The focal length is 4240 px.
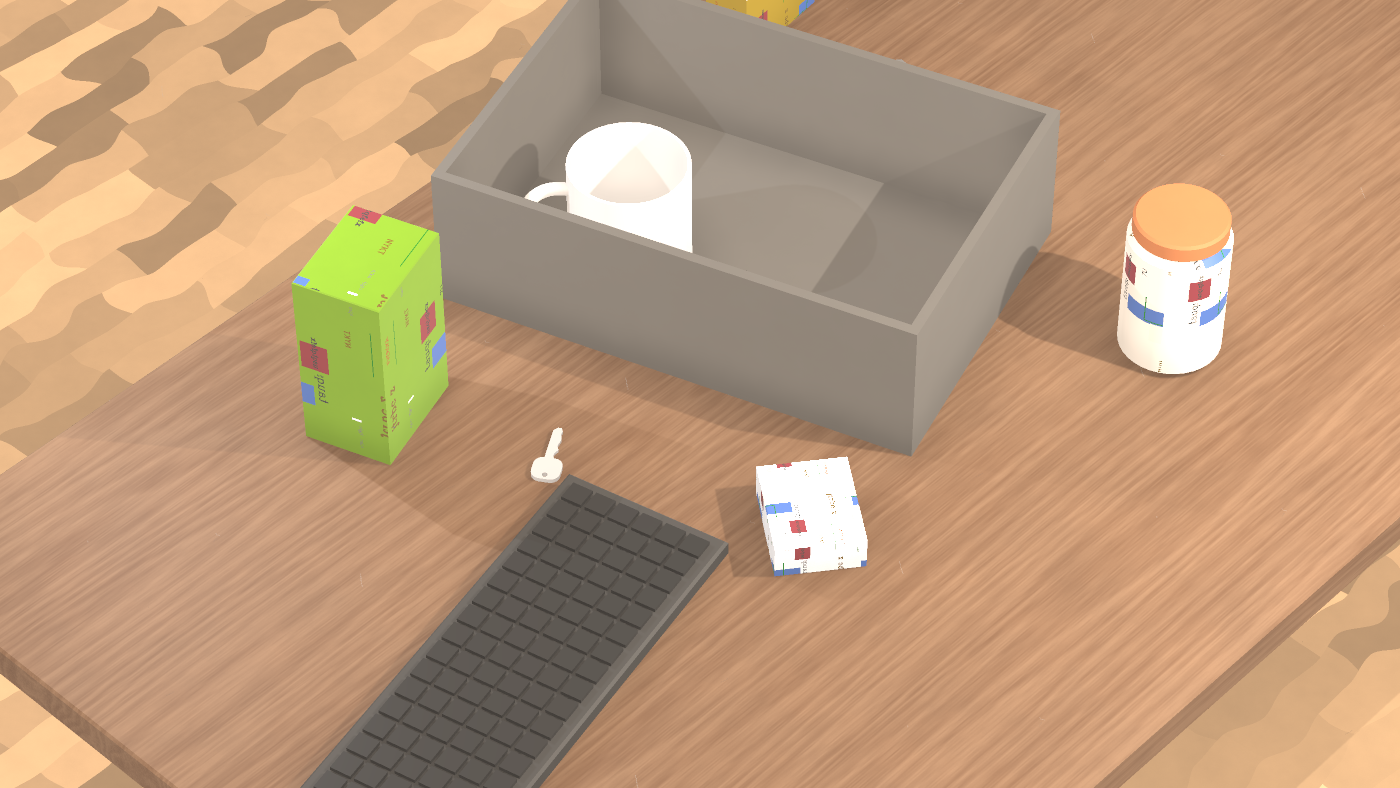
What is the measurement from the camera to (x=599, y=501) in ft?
9.69

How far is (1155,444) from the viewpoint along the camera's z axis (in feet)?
9.89

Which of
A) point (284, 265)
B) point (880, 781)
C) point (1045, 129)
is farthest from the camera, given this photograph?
point (284, 265)

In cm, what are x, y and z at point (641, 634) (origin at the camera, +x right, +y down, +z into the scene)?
(-4.0, 16.3, 287.0)

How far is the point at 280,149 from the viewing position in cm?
442.8

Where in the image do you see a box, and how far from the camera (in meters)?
(811, 516), 2.929 meters

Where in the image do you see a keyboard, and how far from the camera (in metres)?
(529,649), 2.857 metres

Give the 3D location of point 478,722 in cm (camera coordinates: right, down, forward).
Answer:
(-14.7, 21.8, 281.1)

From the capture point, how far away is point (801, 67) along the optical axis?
10.387 ft

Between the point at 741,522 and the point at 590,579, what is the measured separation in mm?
126

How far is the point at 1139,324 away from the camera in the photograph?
3.04 metres

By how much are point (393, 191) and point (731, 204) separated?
1.24m

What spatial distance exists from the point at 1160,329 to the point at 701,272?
334 millimetres

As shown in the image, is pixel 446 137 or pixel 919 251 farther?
pixel 446 137

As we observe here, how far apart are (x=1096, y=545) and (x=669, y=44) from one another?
0.54 metres

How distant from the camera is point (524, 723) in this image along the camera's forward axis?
2.81 meters

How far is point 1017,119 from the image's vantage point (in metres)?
3.10

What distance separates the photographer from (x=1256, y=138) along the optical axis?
3247mm
